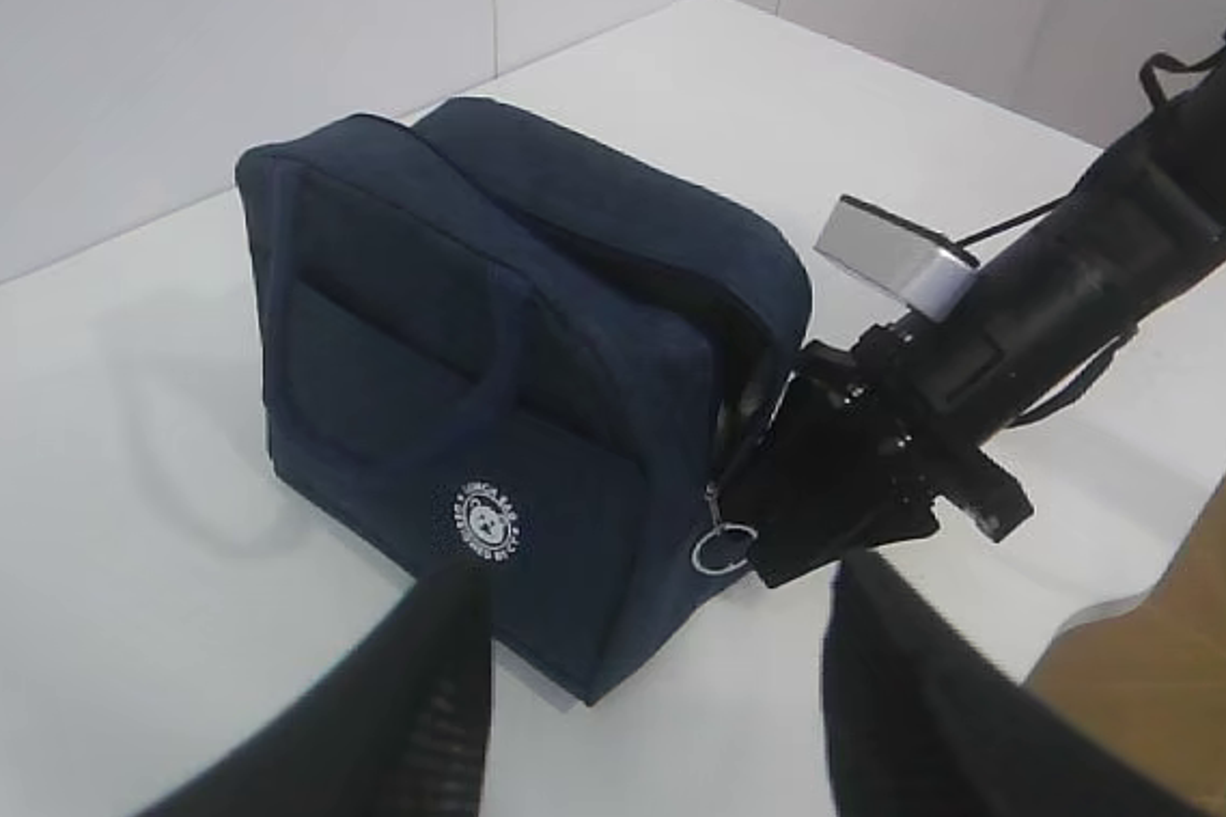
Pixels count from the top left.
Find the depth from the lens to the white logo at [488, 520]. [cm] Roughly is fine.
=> 43 cm
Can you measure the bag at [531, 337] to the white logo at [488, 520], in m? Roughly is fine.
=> 0.10 m
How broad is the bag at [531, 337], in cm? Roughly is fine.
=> 22 cm
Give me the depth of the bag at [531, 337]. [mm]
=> 374 mm
